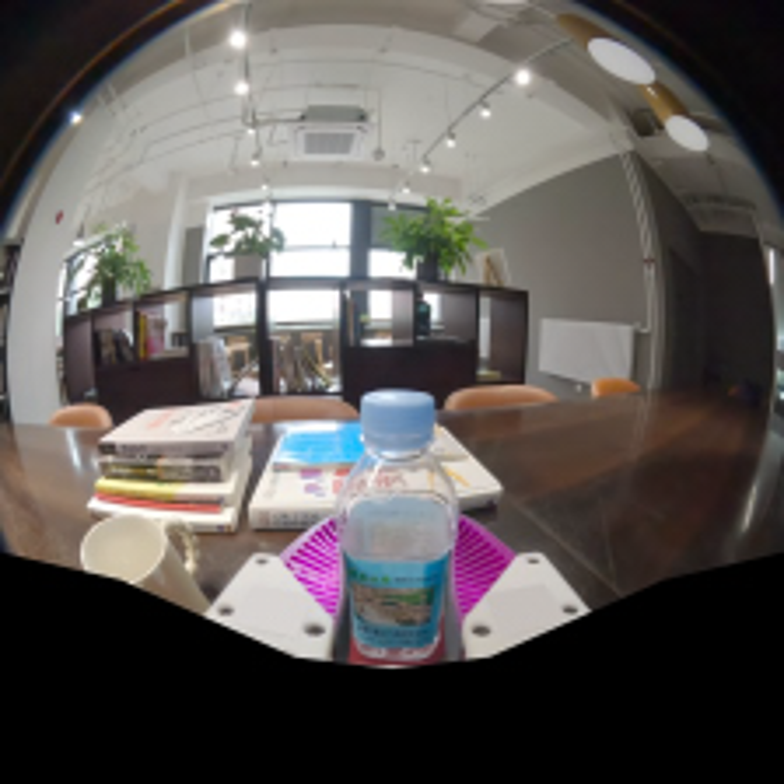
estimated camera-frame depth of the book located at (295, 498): 11.9 inches
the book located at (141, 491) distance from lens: 10.0 inches
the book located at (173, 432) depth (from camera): 13.2 inches
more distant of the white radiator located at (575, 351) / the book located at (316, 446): The white radiator
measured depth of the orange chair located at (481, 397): 32.3 inches
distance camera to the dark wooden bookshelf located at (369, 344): 56.5 inches
